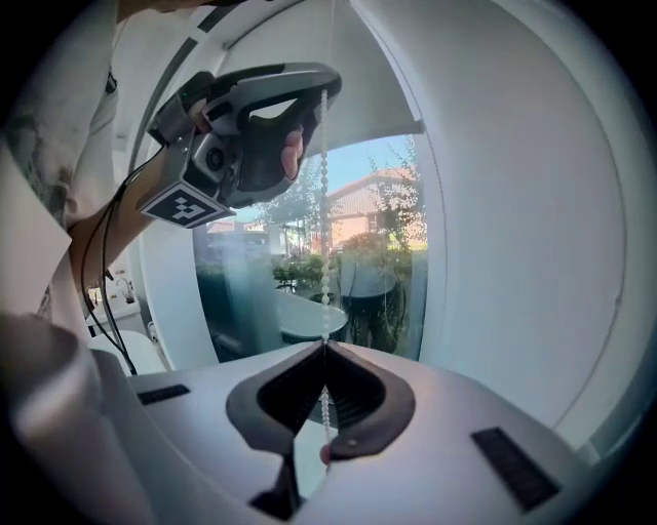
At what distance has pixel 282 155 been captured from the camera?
9.9cm

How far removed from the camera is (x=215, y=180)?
0.269 feet

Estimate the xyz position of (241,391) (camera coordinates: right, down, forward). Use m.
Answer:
(-0.036, 0.053, 0.048)

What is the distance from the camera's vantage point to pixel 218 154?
79mm

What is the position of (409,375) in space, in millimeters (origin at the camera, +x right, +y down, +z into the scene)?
(38, 53, 59)

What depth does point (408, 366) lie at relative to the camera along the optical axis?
6.7 centimetres

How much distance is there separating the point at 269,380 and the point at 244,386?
0.037 ft

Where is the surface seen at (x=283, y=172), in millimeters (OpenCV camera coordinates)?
(-35, -71, 108)

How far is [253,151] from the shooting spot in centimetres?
9.6

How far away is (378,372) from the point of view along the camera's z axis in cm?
6.5

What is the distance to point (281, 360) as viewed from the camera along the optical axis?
78 mm

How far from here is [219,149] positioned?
3.09 inches

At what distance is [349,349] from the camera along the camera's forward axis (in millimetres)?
93
